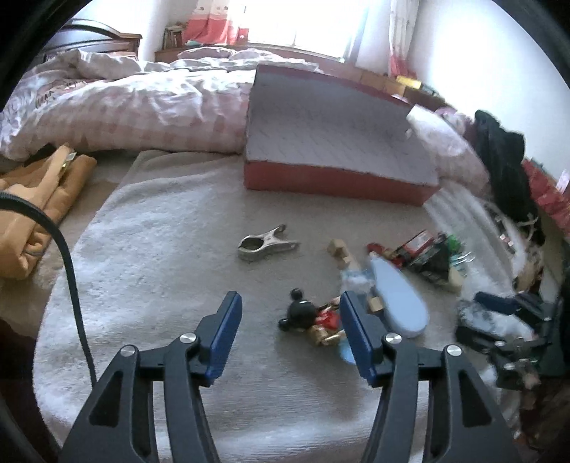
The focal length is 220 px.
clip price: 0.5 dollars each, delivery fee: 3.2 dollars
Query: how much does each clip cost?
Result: each clip costs 0.5 dollars.
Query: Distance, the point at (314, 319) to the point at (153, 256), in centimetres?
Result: The distance is about 13.8 centimeters.
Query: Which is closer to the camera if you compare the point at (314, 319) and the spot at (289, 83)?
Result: The point at (314, 319) is closest.
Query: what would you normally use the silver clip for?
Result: holding things together
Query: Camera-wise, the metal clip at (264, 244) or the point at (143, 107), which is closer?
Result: Going with the metal clip.
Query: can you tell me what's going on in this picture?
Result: a robot gripper is over a bed with a pale cover, where a bunch of small items are scattered in front of an open box.
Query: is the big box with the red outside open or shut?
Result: it's open.
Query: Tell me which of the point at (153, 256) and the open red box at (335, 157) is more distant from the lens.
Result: The open red box is further.
